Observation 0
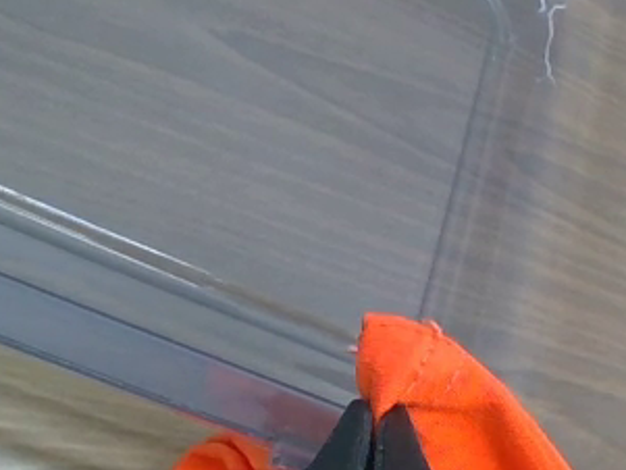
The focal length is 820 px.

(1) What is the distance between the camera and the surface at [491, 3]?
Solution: 364 mm.
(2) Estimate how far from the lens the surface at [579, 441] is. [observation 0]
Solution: 284 mm.
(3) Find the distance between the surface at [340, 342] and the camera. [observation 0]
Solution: 270 mm.
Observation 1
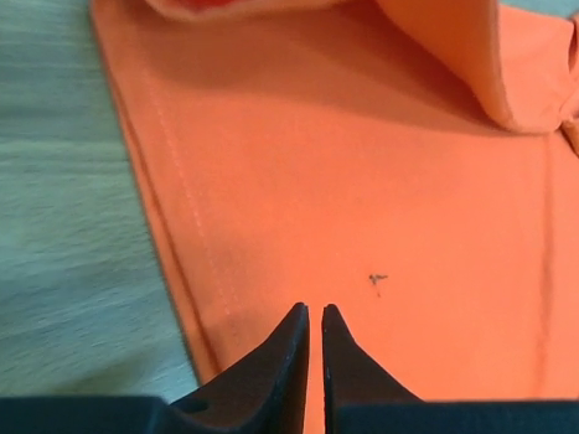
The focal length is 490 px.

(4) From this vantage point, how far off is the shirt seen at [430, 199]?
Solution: 279 mm.
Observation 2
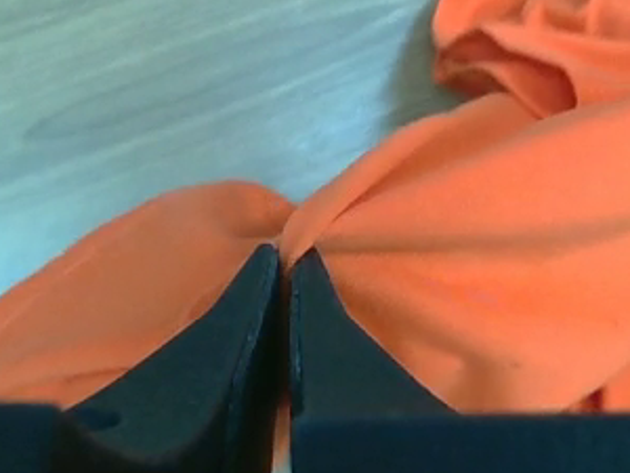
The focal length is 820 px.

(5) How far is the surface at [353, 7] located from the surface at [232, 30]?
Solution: 52 mm.
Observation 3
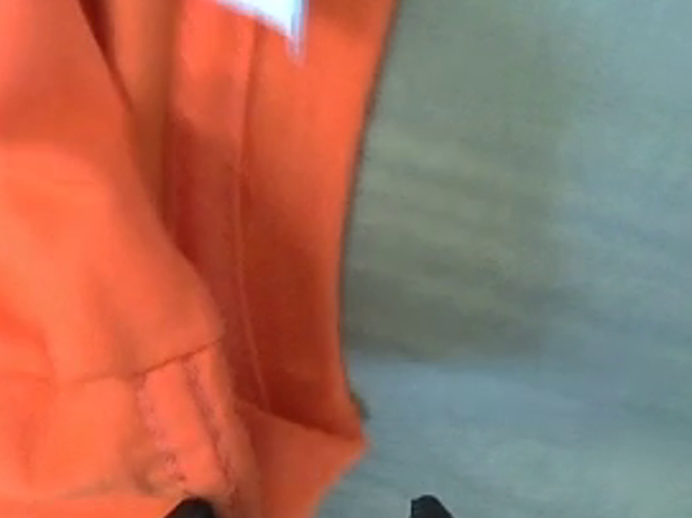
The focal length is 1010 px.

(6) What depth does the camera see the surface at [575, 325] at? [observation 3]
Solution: 171 mm.
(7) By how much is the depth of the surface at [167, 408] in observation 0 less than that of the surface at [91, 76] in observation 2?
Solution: 70 mm.
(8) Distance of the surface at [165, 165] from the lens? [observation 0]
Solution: 277 mm.
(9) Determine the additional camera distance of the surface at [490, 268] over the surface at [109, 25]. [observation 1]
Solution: 129 mm.
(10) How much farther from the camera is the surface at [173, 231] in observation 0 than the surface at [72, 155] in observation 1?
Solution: 104 mm.
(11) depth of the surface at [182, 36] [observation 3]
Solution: 159 mm.
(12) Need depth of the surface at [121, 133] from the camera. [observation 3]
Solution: 161 mm.
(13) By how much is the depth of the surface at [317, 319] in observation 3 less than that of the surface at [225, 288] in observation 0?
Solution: 91 mm.
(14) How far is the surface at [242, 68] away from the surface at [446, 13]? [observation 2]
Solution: 87 mm.
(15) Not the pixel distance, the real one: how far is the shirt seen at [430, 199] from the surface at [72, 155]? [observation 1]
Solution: 191 mm.
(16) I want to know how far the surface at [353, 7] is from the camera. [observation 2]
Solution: 335 mm.
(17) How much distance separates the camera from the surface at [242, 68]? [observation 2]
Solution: 324 mm.
